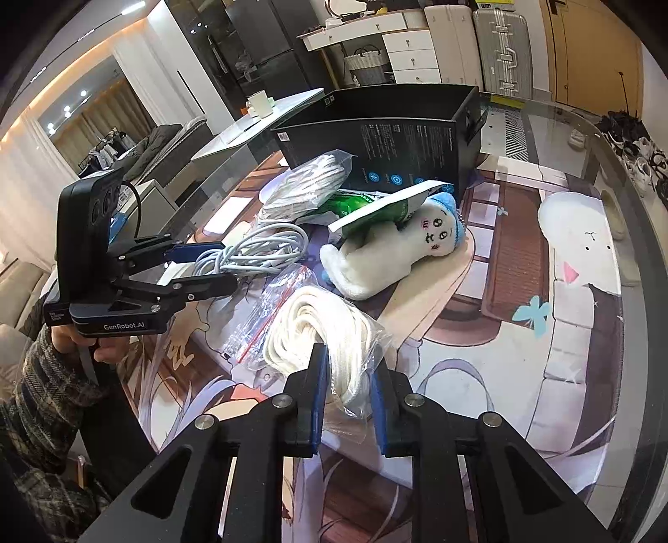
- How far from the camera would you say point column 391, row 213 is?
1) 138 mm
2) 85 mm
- 1
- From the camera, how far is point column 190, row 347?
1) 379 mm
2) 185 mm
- 2
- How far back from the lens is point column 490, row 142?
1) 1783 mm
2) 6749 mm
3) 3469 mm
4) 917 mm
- 4
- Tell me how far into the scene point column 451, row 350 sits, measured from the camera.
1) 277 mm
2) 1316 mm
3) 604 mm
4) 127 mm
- 4
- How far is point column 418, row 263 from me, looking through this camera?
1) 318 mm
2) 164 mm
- 2
